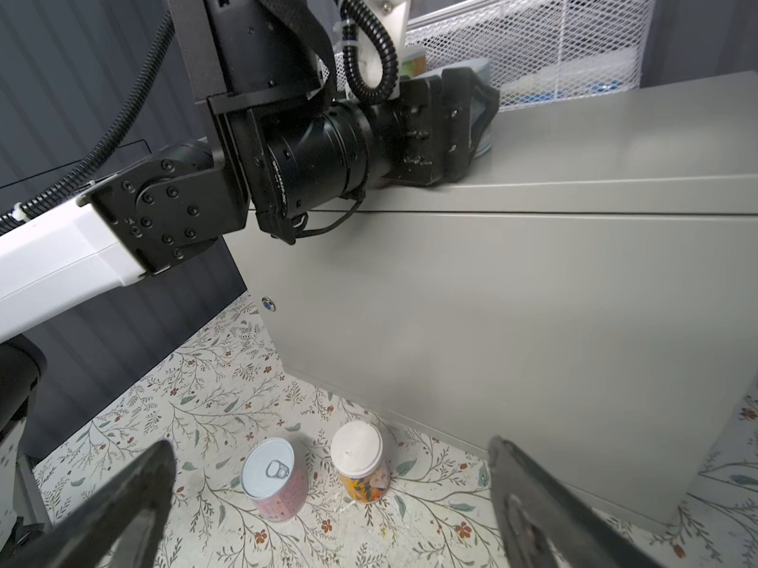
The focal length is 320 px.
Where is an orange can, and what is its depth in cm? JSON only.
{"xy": [358, 460], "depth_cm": 38.2}
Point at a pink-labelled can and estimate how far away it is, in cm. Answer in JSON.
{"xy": [273, 476], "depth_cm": 40.9}
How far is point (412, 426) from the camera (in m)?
0.470
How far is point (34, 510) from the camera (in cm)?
52.9
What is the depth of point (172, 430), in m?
0.590
